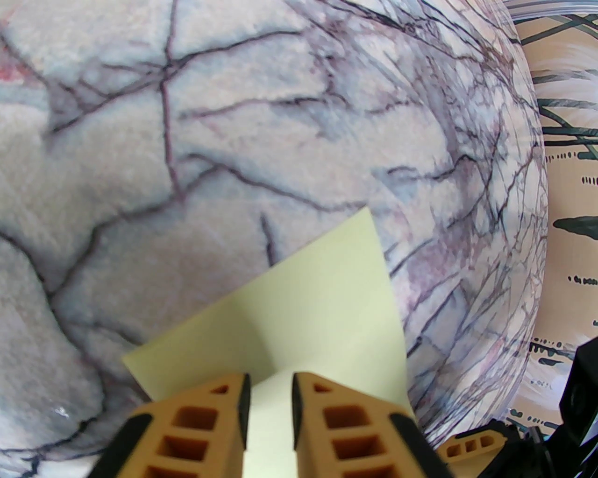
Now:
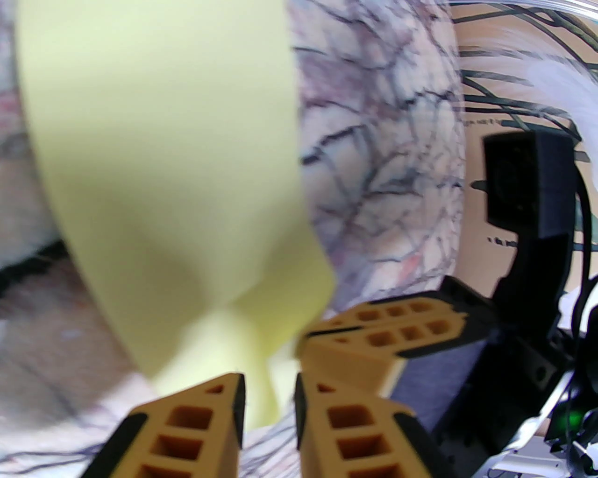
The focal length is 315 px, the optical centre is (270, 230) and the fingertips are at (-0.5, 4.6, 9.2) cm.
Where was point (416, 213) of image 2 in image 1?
[502, 307]
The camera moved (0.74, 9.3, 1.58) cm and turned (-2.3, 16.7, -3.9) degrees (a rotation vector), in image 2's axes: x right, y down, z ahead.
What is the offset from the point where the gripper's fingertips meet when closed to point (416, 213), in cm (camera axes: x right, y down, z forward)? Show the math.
Match in image 1: (502, 307)
Lens distortion: too large to triangulate
Depth ≈ 26.9 cm
Right of the camera ≈ 13.6 cm
Down from the camera ≈ -1.6 cm
From the fingertips = (right, down, depth) - fingertips = (13.6, -1.6, 26.9) - (-0.5, 4.6, 9.2) = (14.1, -6.2, 17.7) cm
Between the fingers? no
